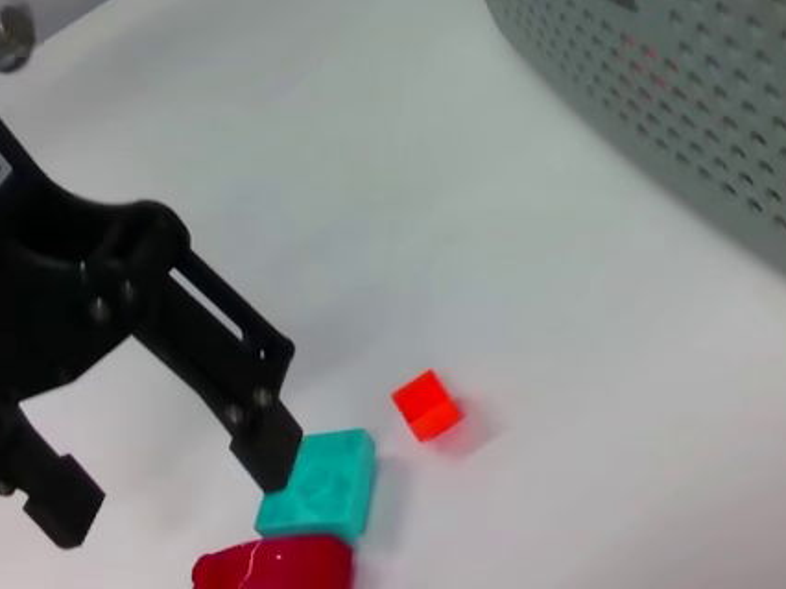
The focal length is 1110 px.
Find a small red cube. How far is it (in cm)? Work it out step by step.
Position in the image: (425, 405)
Edge pixels: (411, 381), (446, 433)
Span in pixels = sqrt((446 - 411)^2 + (433 - 381)^2) = 63 px
True span: about 1.8 cm
Distance = focal length * true span / span in pixels = 1110 * 1.8 / 63 = 31.7 cm
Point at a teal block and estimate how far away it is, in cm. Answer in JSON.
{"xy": [323, 484], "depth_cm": 33.3}
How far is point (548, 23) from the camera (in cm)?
36.6
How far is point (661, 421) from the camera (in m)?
0.310
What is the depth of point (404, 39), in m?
0.515
